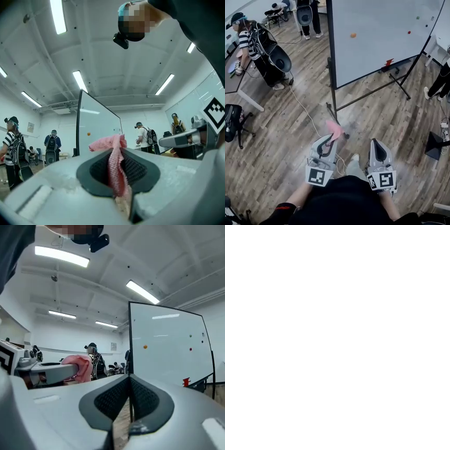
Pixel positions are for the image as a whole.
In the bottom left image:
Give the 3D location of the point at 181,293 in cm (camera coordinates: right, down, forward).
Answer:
(246.8, -167.1, 196.7)

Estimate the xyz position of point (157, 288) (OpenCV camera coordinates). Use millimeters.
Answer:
(1661, -1912, 2406)

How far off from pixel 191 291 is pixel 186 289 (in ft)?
0.815

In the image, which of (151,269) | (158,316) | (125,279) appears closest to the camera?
(158,316)

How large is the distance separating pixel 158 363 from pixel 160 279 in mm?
2942

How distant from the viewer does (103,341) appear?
206.85 inches

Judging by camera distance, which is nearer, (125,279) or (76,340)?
(125,279)

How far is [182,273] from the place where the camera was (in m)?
1.514

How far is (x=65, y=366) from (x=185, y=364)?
0.941 metres

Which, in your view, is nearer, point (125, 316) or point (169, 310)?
point (169, 310)

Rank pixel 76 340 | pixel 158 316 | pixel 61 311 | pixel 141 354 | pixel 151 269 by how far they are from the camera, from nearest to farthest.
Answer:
pixel 141 354 < pixel 158 316 < pixel 151 269 < pixel 61 311 < pixel 76 340

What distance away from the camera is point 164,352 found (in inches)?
23.85

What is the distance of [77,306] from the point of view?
3726 millimetres

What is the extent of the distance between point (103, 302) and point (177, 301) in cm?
317.8

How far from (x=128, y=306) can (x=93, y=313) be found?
184.1cm

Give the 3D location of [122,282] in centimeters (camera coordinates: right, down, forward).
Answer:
(29.2, -194.5, 246.5)

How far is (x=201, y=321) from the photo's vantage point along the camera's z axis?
0.691 m

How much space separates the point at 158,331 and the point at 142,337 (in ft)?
0.603

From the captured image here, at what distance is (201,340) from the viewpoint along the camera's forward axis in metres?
0.621

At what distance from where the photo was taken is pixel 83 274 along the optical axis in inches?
86.40

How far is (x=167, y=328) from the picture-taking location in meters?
0.666

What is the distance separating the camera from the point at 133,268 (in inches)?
74.94

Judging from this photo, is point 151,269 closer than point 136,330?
No
